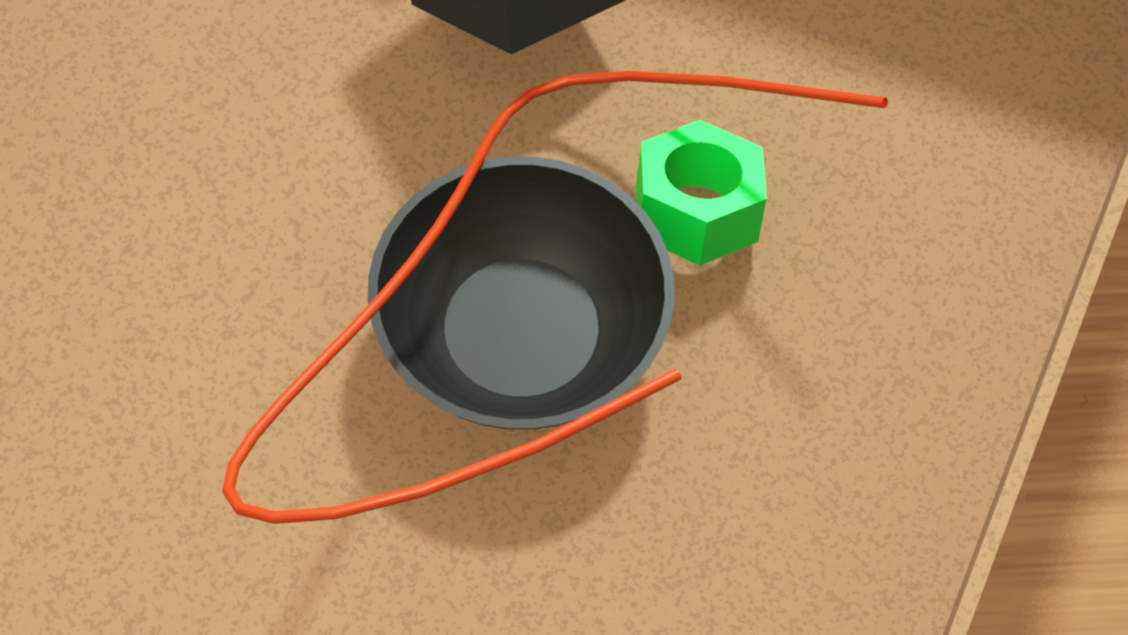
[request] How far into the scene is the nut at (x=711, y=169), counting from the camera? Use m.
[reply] 0.839 m
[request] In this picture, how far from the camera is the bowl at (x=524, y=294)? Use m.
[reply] 0.826 m
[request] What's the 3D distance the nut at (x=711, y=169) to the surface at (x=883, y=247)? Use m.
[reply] 0.060 m
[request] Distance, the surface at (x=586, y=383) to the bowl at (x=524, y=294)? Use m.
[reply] 0.038 m
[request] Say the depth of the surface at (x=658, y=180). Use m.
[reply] 0.818 m
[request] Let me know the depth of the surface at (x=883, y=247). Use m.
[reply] 0.840 m
